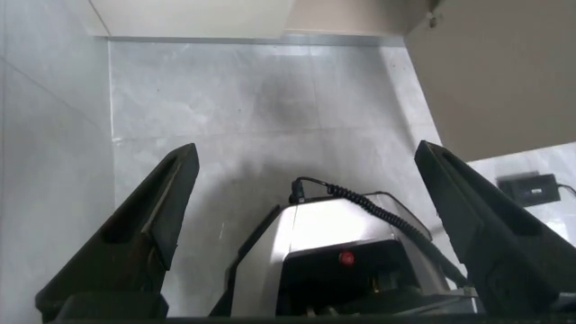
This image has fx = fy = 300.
How far is the grey floor located at x=269, y=99 from me, looking through this camera?
(a) 48.4 centimeters
(b) 84.6 centimeters
-> (b) 84.6 centimeters
Estimate the distance from the camera to point x=103, y=109.
(a) 115.3 centimeters
(b) 67.5 centimeters
-> (b) 67.5 centimeters
Quick one: depth of point x=354, y=189?
(a) 62.3 centimeters
(b) 173.8 centimeters
(c) 87.7 centimeters
(d) 123.5 centimeters
-> (c) 87.7 centimeters
I'd like to know which is nearer the camera: point x=517, y=101 or point x=254, y=302.
(a) point x=517, y=101
(b) point x=254, y=302
-> (b) point x=254, y=302
Checking: how far is point x=281, y=57 from my camera right now?
(a) 130.6 centimeters
(b) 86.6 centimeters
-> (b) 86.6 centimeters
Is it point x=332, y=39 or point x=77, y=166 that's closer to the camera?
(a) point x=77, y=166
(b) point x=332, y=39
-> (a) point x=77, y=166
Estimate the distance that separates point x=103, y=109 and the grey floor located at x=269, y=99.
(a) 41.8 centimeters
(b) 137.9 centimeters
(c) 62.2 centimeters
(d) 92.6 centimeters
-> (a) 41.8 centimeters
